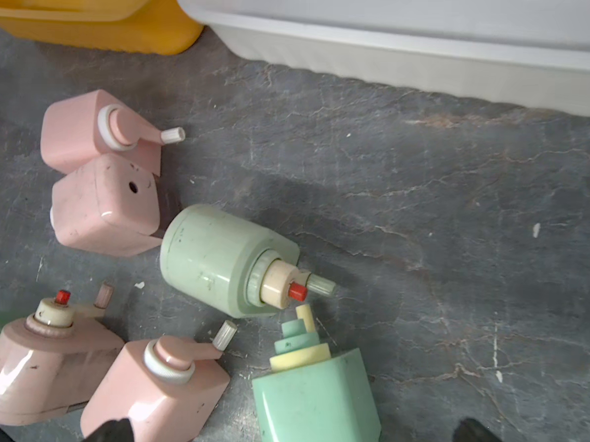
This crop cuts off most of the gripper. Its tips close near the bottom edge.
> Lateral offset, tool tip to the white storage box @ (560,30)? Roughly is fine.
18 centimetres right
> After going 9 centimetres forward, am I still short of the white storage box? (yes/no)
yes
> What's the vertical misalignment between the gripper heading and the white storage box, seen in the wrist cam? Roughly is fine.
11 centimetres up
